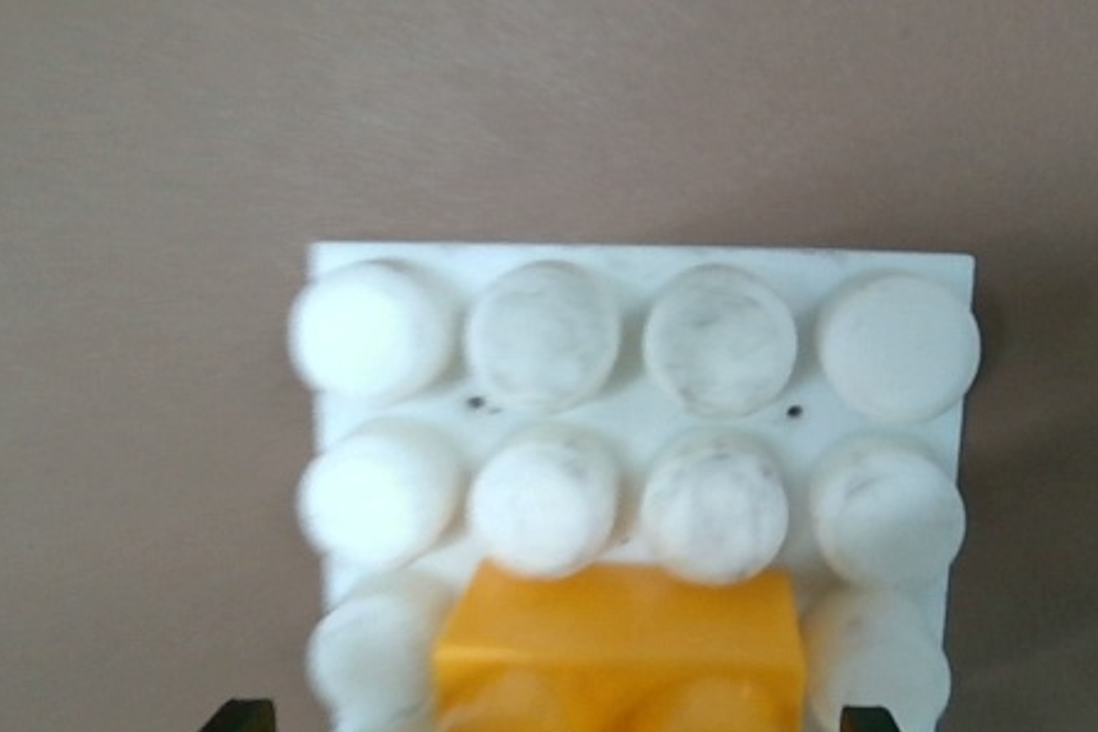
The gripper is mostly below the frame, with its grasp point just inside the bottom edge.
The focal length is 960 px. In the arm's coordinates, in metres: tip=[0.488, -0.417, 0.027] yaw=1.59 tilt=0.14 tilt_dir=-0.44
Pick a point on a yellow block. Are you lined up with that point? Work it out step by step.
Yellow block: pixel (632, 691)
Where the gripper would land: (562, 724)
Error right in the picture ~ 0.013 m
Error up in the picture ~ 0.012 m
Picture right, in the arm's axes = (cos(yaw), sin(yaw)) = (cos(1.59), sin(1.59)) = (-0.019, 1.000)
Picture up, in the arm's axes = (-sin(yaw), cos(yaw)) = (-1.000, -0.019)
Move = error right * picture right + error up * picture up = 0.013 * (-0.019, 1.000) + 0.012 * (-1.000, -0.019) = (-0.012, 0.013) m
New position = tip + move = (0.488, -0.417) + (-0.012, 0.013) = (0.476, -0.404) m
Length of the move = sqrt((-0.012)**2 + 0.013**2) = 0.018 m
Lined up (within 0.02 m)? 0.018 < 0.02, so yes
